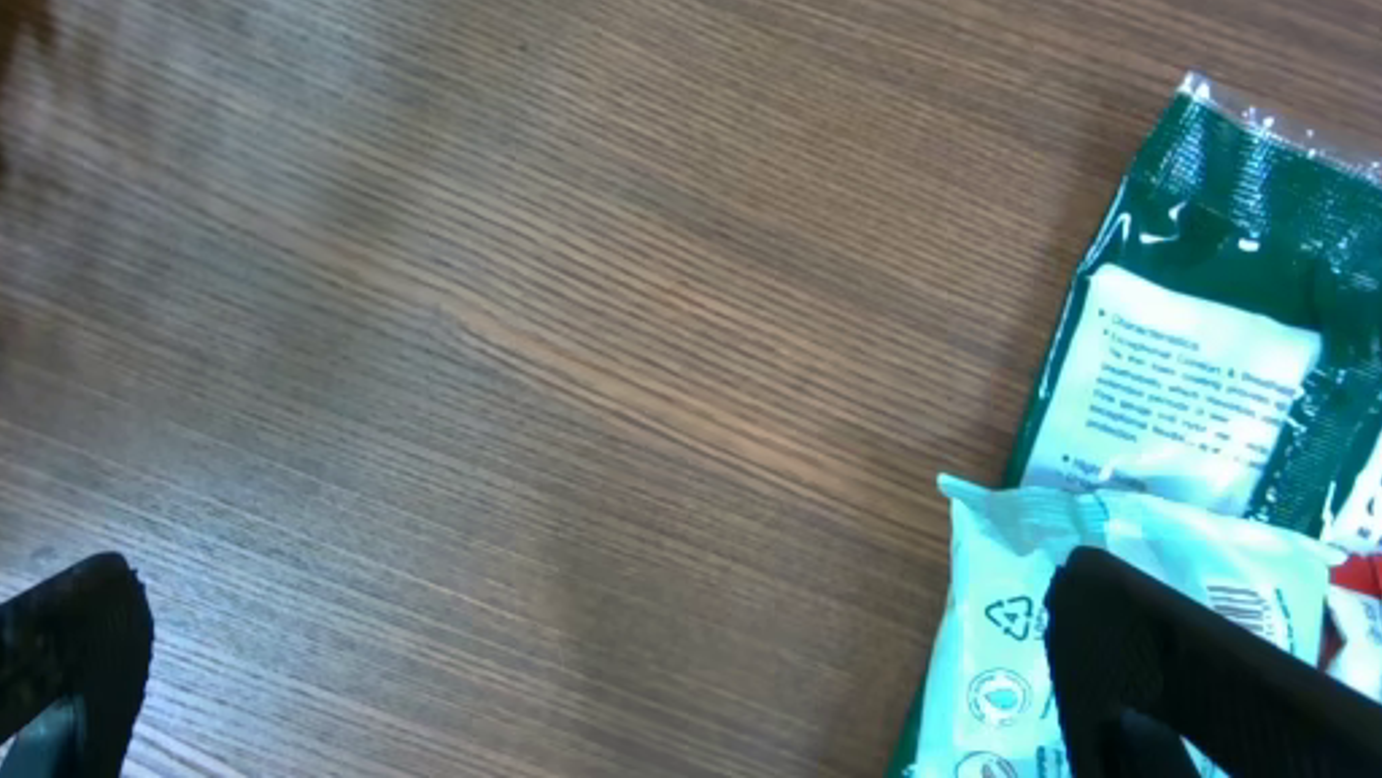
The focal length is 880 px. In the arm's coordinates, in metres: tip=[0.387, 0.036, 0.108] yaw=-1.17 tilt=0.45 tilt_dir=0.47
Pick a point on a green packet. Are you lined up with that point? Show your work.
Green packet: at (1259, 341)
Spot straight below the gripper: (618, 430)
Error right in the image ~ 0.148 m
Error up in the image ~ 0.023 m
Image right, in the arm's axes = (cos(yaw), sin(yaw)) = (cos(-1.17), sin(-1.17)) = (0.390, -0.921)
Image up, in the arm's axes = (-sin(yaw), cos(yaw)) = (0.921, 0.390)
Move = error right * image right + error up * image up = 0.148 * (0.390, -0.921) + 0.023 * (0.921, 0.390) = (0.079, -0.127) m
Goal = tip + move = (0.387, 0.036) + (0.079, -0.127) = (0.466, -0.091) m
Length of the move = sqrt(0.079**2 + (-0.127)**2) = 0.150 m
Lined up (within 0.02 m)? 0.150 >= 0.02, so no
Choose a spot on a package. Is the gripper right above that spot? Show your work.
Package: at (1245, 565)
Spot straight below the gripper: (618, 430)
Error right in the image ~ 0.135 m
Error up in the image ~ -0.023 m
Image right, in the arm's axes = (cos(yaw), sin(yaw)) = (cos(-1.17), sin(-1.17)) = (0.390, -0.921)
Image up, in the arm's axes = (-sin(yaw), cos(yaw)) = (0.921, 0.390)
Move = error right * image right + error up * image up = 0.135 * (0.390, -0.921) + (-0.023) * (0.921, 0.390) = (0.031, -0.133) m
Goal = tip + move = (0.387, 0.036) + (0.031, -0.133) = (0.418, -0.097) m
Length of the move = sqrt(0.031**2 + (-0.133)**2) = 0.137 m
Lined up (within 0.02 m)? 0.137 >= 0.02, so no
